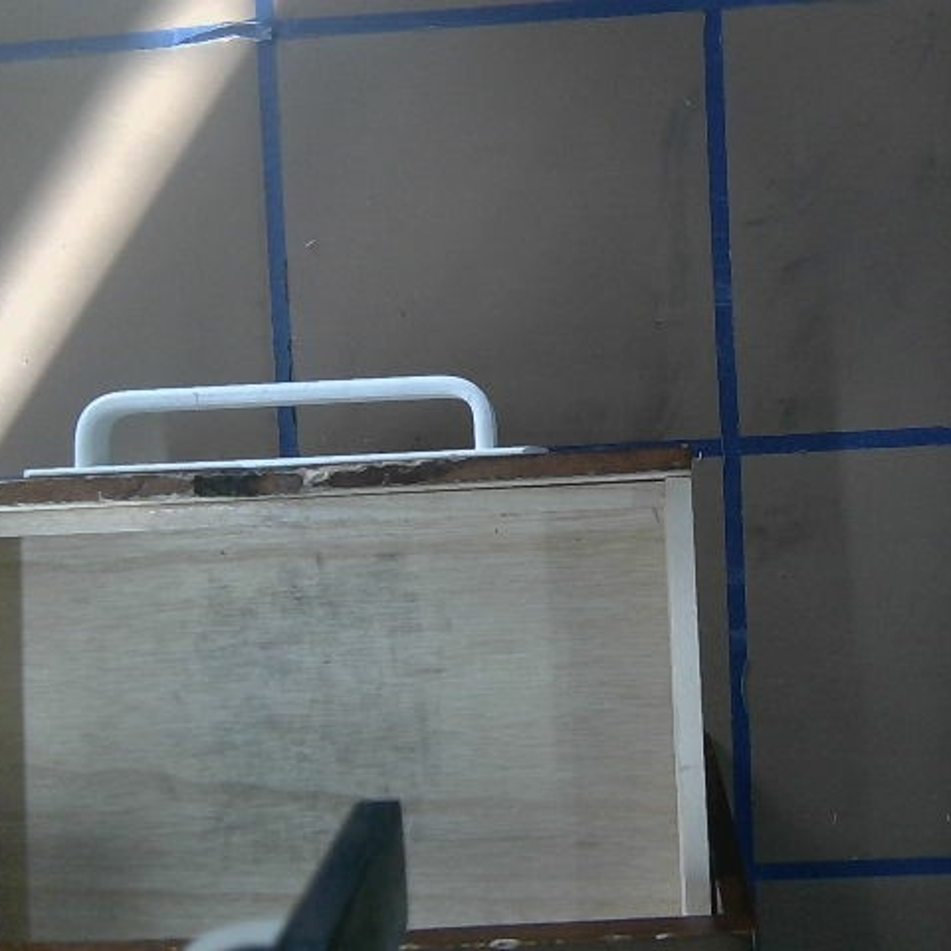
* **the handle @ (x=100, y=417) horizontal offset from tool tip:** 21.4 cm left.
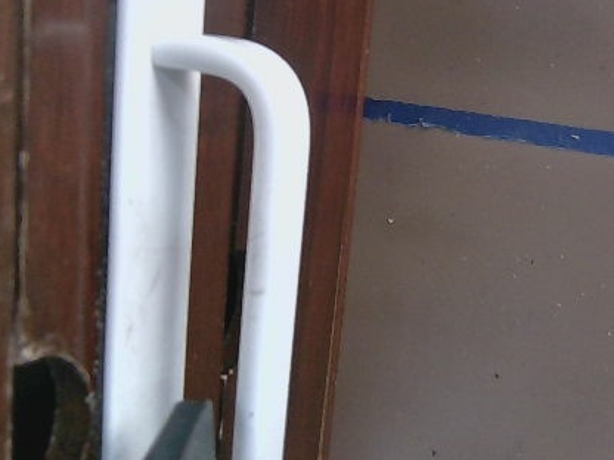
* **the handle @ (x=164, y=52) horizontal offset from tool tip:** 5.2 cm left.
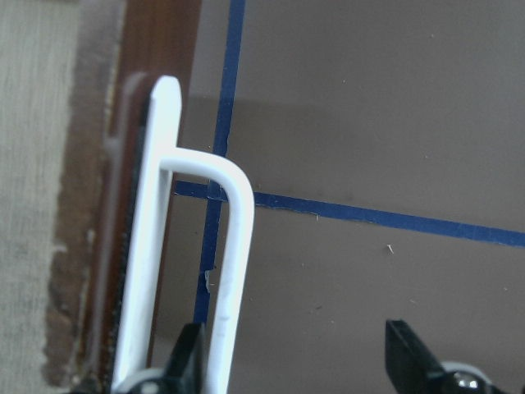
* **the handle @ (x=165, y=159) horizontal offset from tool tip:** 4.1 cm left.
